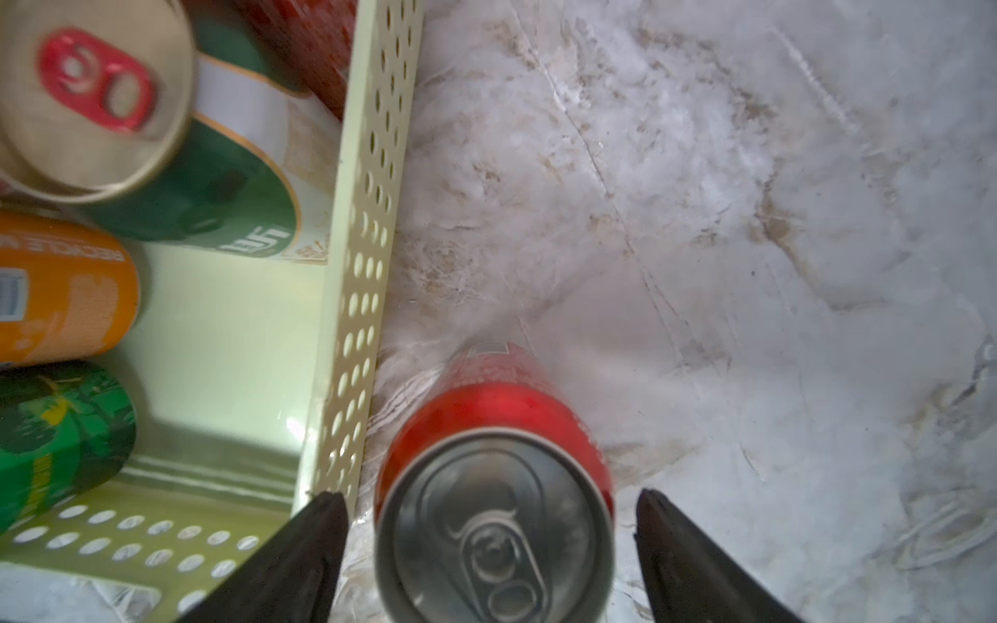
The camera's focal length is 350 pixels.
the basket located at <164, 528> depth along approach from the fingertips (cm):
4.6
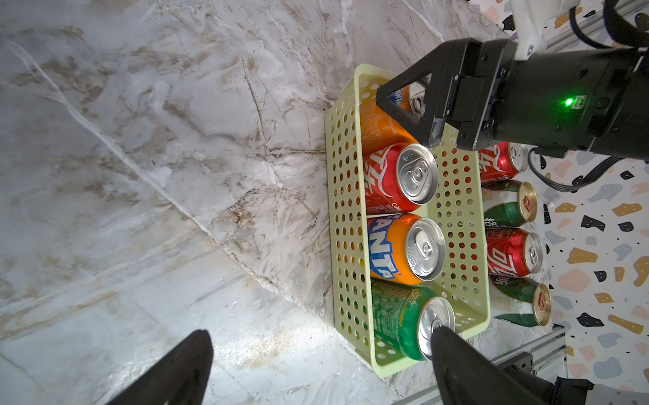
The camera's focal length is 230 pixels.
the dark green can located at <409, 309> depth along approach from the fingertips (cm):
8.5
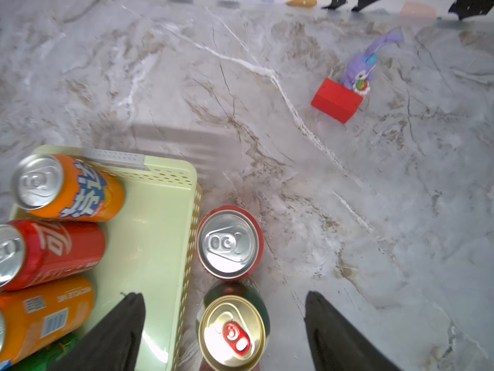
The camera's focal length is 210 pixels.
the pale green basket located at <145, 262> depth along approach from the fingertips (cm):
15.5
